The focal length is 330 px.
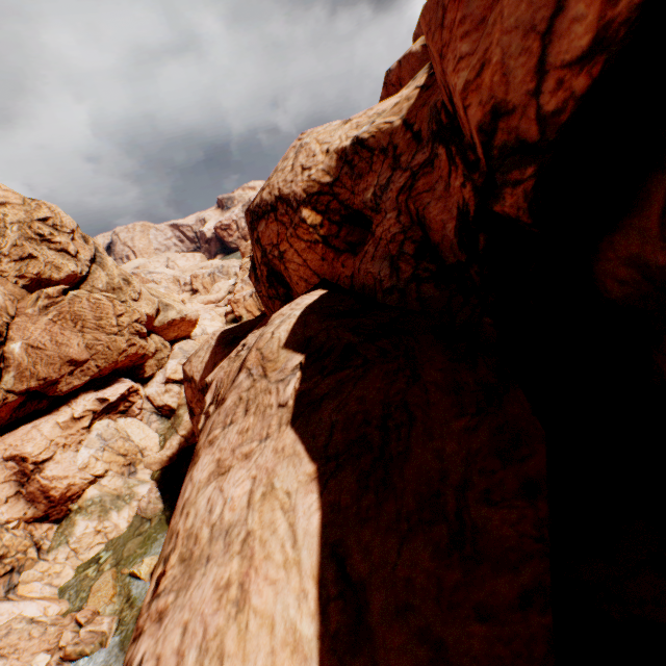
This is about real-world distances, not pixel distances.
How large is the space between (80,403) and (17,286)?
44.5 ft

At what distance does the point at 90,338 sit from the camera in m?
34.2

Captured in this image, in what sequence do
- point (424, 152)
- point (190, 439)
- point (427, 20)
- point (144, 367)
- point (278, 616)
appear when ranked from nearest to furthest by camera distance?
point (278, 616) < point (427, 20) < point (424, 152) < point (190, 439) < point (144, 367)

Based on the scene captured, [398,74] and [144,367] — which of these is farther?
[144,367]

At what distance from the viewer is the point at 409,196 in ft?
33.5

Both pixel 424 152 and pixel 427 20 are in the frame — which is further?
pixel 424 152

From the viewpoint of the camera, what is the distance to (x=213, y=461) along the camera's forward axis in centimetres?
867

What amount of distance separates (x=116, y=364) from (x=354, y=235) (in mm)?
34936

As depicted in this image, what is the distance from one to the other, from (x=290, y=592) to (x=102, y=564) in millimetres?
32877

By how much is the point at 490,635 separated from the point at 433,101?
11.4 m

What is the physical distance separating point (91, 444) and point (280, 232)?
32394 millimetres

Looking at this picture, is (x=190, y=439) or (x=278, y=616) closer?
(x=278, y=616)

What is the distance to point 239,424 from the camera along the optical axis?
9000mm

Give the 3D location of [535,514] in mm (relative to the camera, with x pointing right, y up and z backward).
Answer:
(2908, -2609, -4785)

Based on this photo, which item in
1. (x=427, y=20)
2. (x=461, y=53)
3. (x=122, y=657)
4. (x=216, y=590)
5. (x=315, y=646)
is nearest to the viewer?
(x=315, y=646)

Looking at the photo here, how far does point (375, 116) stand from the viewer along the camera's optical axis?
12.6 m

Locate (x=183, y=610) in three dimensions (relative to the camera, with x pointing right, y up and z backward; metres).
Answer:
(-2.67, -4.96, -5.96)

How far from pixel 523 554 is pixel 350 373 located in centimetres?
440

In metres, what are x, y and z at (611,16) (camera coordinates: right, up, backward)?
(3.47, 3.95, -4.15)

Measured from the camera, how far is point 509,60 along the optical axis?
5.52 m

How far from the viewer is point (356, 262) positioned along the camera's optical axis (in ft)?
41.3

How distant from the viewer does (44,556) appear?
92.9 ft

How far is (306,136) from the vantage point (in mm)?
15117
